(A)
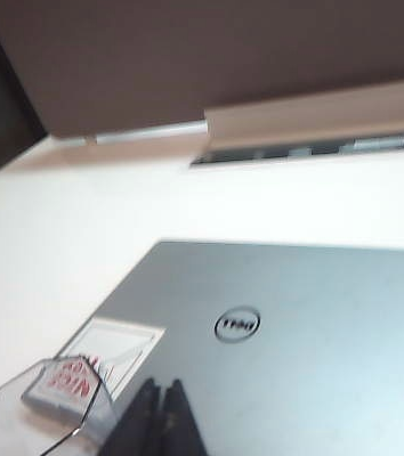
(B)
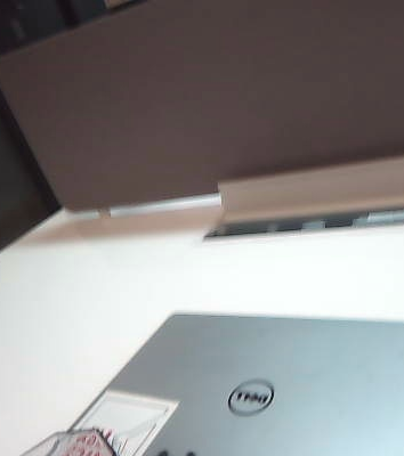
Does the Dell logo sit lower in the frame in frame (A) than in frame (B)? no
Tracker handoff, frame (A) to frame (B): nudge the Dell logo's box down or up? down
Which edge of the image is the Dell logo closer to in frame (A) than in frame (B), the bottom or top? top
